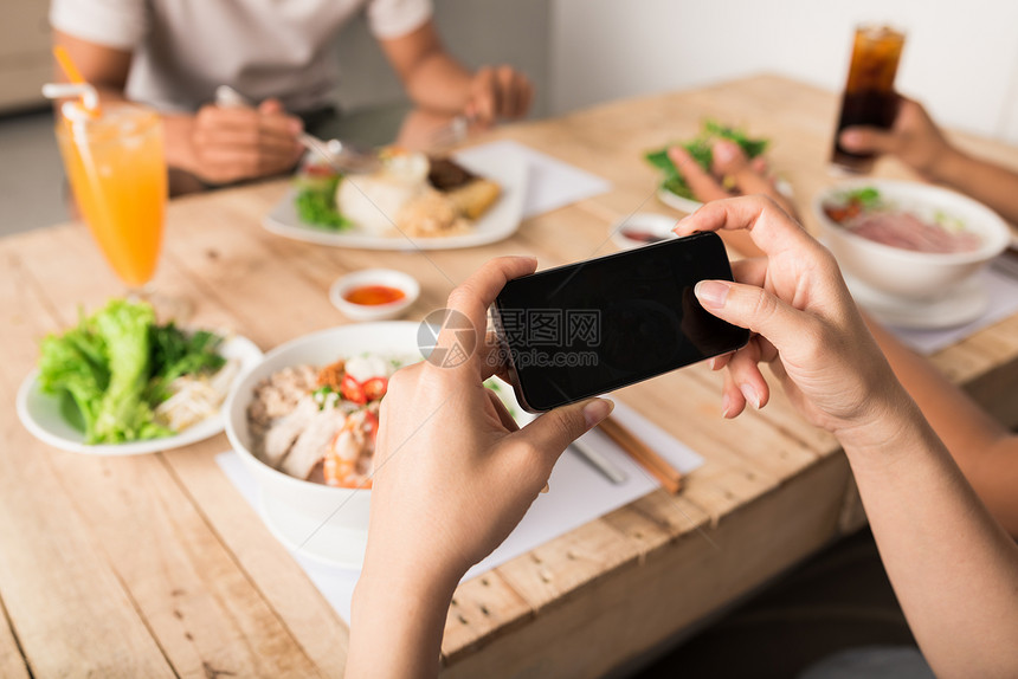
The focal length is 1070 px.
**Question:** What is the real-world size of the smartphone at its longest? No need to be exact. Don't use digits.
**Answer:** Twelve centimetres.

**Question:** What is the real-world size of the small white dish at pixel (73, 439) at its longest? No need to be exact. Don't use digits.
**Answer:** Sixteen centimetres.

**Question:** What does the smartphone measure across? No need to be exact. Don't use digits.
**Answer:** Seven centimetres.

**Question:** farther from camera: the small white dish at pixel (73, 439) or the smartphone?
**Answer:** The small white dish.

